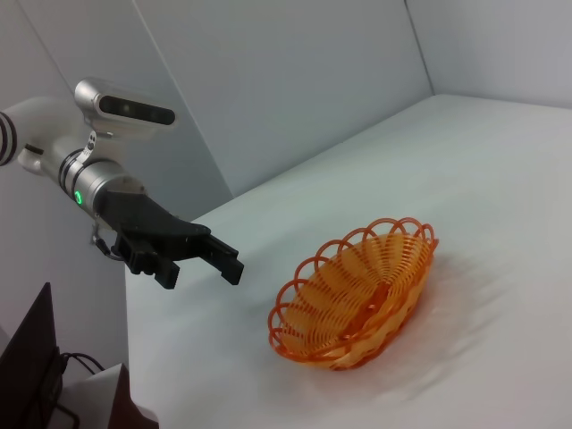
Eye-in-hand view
Which is further into the scene, pixel column 537, row 268 or pixel column 188, row 346? Answer in a sentence. For pixel column 537, row 268 versus pixel column 188, row 346, the deeper object is pixel column 188, row 346.
delta depth pixel column 30, row 63 vs pixel column 374, row 312, in centimetres? Answer in a sentence. The camera's distance to pixel column 30, row 63 is greater than its distance to pixel column 374, row 312 by 64.3 cm.
Could you estimate how far pixel column 111, row 63 is from the camera, in centimetres? Answer in a sentence. The z-distance from the camera to pixel column 111, row 63 is 113.7 cm.
Is pixel column 16, row 295 nearer the camera than pixel column 548, row 266, or is it the reverse? Answer in a sentence. Of the two, pixel column 16, row 295 and pixel column 548, row 266, the one nearest the camera is pixel column 548, row 266.
How far is pixel column 548, row 266 to pixel column 111, row 63, in centimetres? Answer in a sentence. A straight line from pixel column 548, row 266 to pixel column 111, row 63 would be 98.1 cm long.
